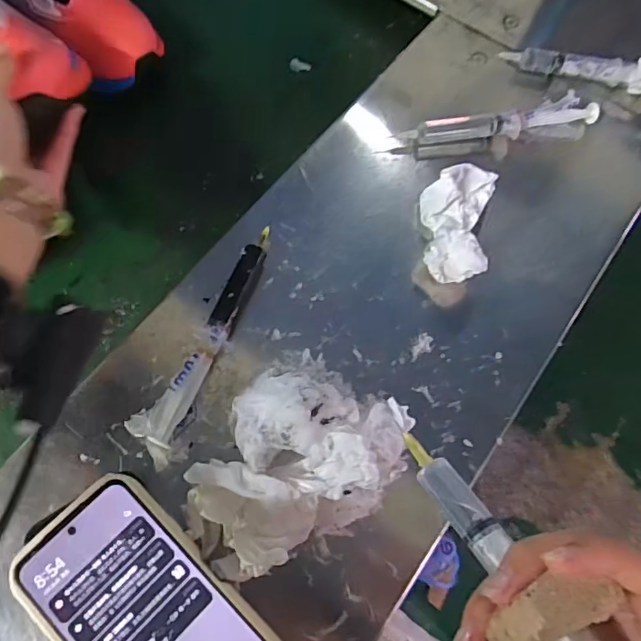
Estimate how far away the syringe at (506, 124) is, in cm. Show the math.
Endpoints: (388, 144), (600, 106)
Real span ≈ 17.6 cm
Span in pixels = √((600 − 388)² + (144 − 106)²) = 215 px
Focal length ≈ 520 px
Depth = focal length × real span ÷ span in pixels = 520 × 17.6 ÷ 215 = 42.6 cm
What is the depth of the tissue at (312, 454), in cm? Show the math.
Endpoints: (351, 390), (217, 574)
Real span ≈ 13.2 cm
Span in pixels = √((351 − 217)² + (574 − 390)²) = 228 px
Depth = focal length × real span ÷ span in pixels = 520 × 13.2 ÷ 228 = 30.1 cm
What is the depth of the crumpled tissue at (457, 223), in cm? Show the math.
Endpoints: (461, 163), (447, 284)
Real span ≈ 8.9 cm
Span in pixels = √((461 − 447)² + (284 − 163)²) = 122 px
Depth = focal length × real span ÷ span in pixels = 520 × 8.9 ÷ 122 = 37.9 cm
